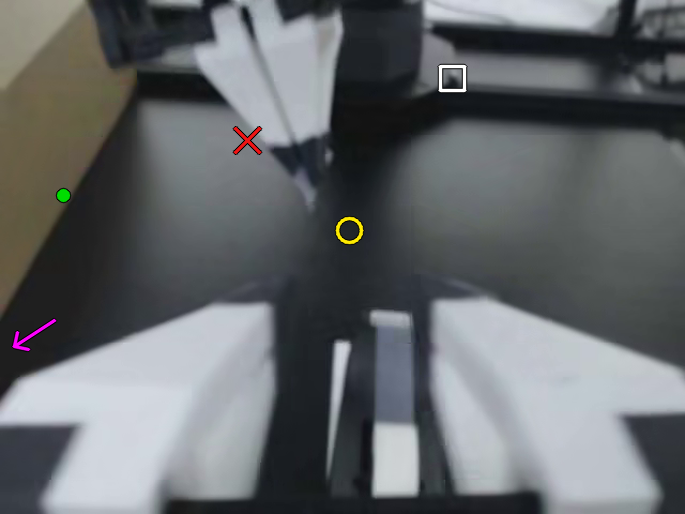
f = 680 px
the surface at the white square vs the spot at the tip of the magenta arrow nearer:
spot at the tip of the magenta arrow
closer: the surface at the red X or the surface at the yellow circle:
surface at the yellow circle
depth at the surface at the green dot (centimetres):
51.7
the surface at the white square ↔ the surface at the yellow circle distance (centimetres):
24.4
